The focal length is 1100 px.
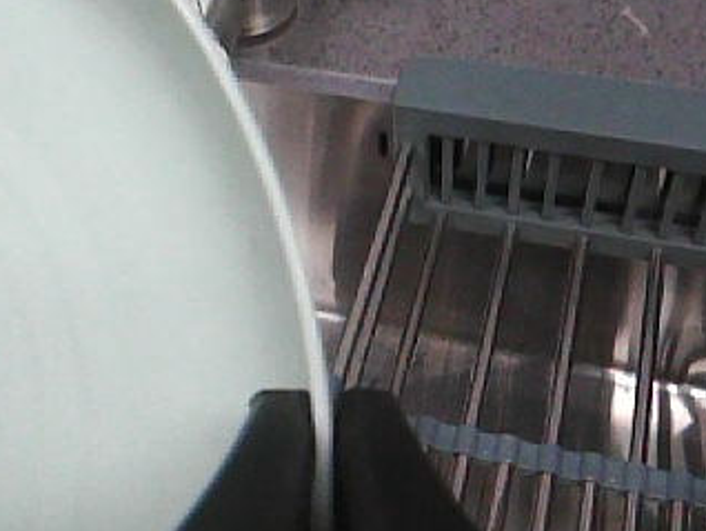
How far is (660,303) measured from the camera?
470 mm

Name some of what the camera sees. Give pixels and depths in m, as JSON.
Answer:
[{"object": "drying rack", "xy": [618, 134], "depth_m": 0.464}]

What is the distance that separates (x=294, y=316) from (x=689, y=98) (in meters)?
0.372

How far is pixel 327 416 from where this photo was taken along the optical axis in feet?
0.356

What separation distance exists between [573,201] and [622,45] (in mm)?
76

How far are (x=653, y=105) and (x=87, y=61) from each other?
0.359m

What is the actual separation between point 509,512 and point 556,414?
1.76 inches

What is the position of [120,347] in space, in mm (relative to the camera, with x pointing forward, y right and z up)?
(150, -32, -11)

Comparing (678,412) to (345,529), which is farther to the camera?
(678,412)

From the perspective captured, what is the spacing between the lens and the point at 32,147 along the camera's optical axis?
6.05 inches

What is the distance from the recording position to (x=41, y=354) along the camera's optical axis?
0.153 m

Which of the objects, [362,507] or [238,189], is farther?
[238,189]

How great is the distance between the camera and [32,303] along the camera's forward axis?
0.505 feet

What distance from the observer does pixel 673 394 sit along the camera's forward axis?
45.4cm

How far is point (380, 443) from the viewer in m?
0.102

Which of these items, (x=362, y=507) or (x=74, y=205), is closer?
(x=362, y=507)

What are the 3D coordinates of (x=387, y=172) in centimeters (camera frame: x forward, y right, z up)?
(53.4, 1.7, 4.5)

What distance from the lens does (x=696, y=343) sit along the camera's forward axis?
0.465m
